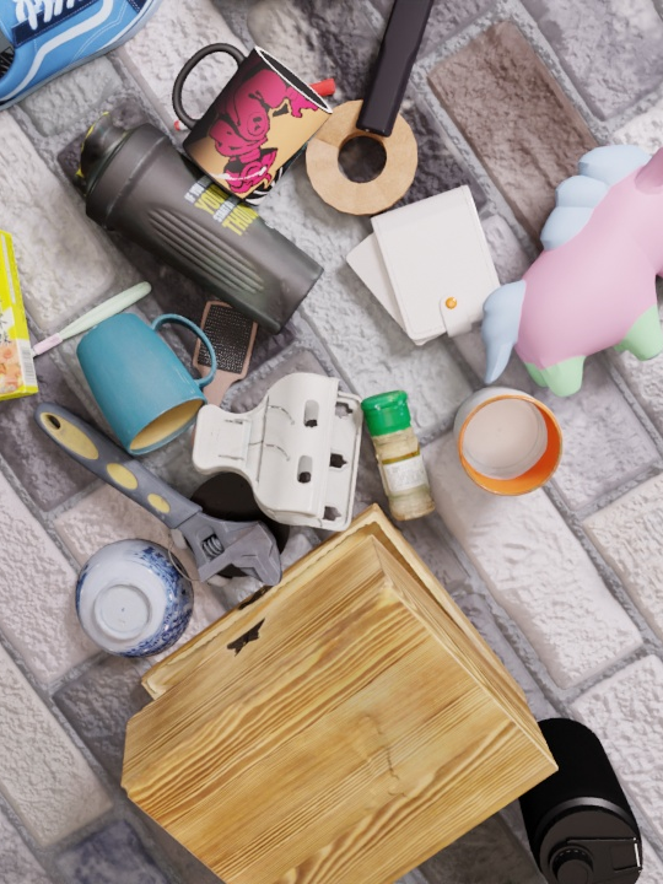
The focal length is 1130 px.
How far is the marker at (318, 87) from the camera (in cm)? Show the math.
Edge pixels: (174, 122), (335, 85)
Actual size across the view ≈ 14.2 cm
Size in pixels = √((335 - 174)² + (122 - 85)²) = 165 px
Distance from the camera = focal length × actual size / size in pixels = 1130 × 14.2 / 165 = 97.2 cm
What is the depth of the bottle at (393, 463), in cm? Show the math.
Edge pixels: (381, 393), (414, 519)
Actual size across the view ≈ 11.4 cm
Size in pixels = √((414 - 381)² + (519 - 393)²) = 130 px
Distance from the camera = focal length × actual size / size in pixels = 1130 × 11.4 / 130 = 99.1 cm
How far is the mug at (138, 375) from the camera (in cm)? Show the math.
Edge pixels: (111, 316), (177, 436)
Actual size across the view ≈ 11.9 cm
Size in pixels = √((177 - 111)² + (436 - 316)²) = 137 px
Distance from the camera = focal length × actual size / size in pixels = 1130 × 11.9 / 137 = 98.2 cm
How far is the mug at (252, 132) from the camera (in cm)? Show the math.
Edge pixels: (331, 80), (238, 197)
Actual size across the view ≈ 12.3 cm
Size in pixels = √((331 - 238)² + (197 - 80)²) = 149 px
Distance from the camera = focal length × actual size / size in pixels = 1130 × 12.3 / 149 = 93.3 cm
